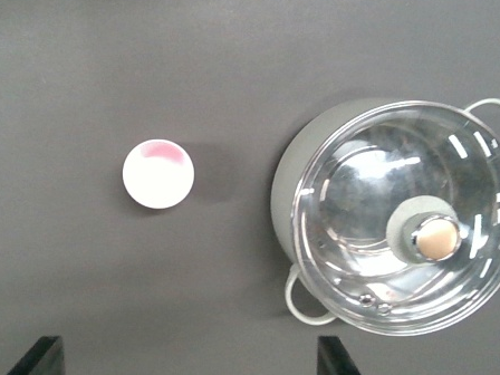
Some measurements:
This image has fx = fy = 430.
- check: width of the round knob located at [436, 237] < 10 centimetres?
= Yes
